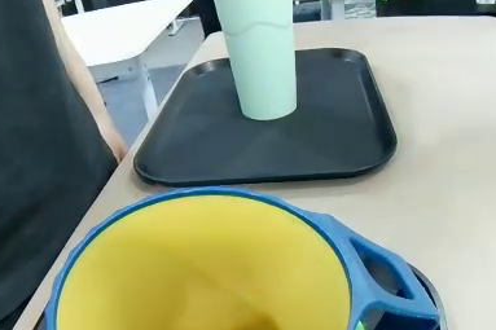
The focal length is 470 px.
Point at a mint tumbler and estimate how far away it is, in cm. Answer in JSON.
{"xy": [254, 1], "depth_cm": 45.6}
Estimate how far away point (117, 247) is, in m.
0.135
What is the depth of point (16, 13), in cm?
35.4
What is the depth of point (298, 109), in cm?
53.5
